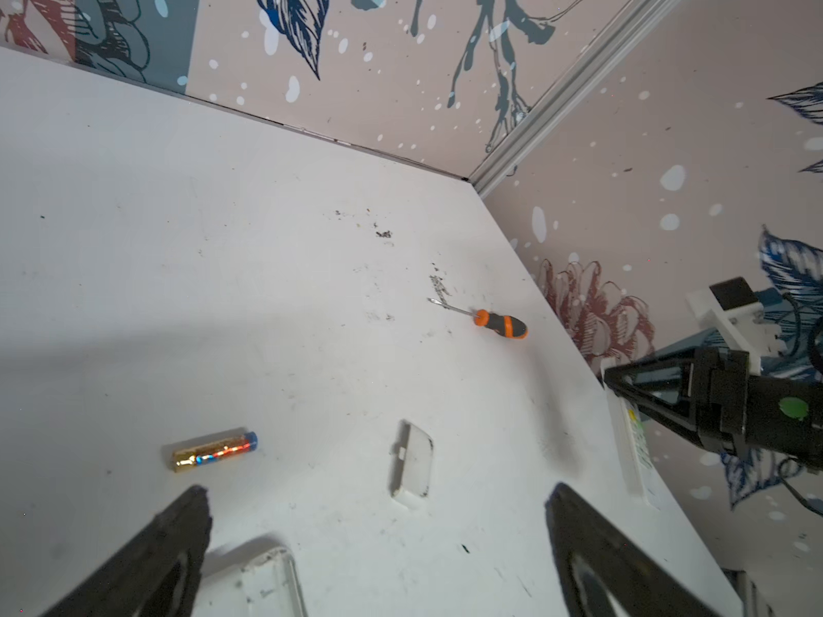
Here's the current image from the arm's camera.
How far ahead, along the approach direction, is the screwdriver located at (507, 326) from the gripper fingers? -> 31 centimeters
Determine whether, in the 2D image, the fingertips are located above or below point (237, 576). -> Above
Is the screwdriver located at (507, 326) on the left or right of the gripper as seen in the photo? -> Right
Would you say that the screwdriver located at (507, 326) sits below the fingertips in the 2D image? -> No
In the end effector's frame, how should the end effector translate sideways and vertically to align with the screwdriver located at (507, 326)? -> 17 centimeters right / 13 centimeters down
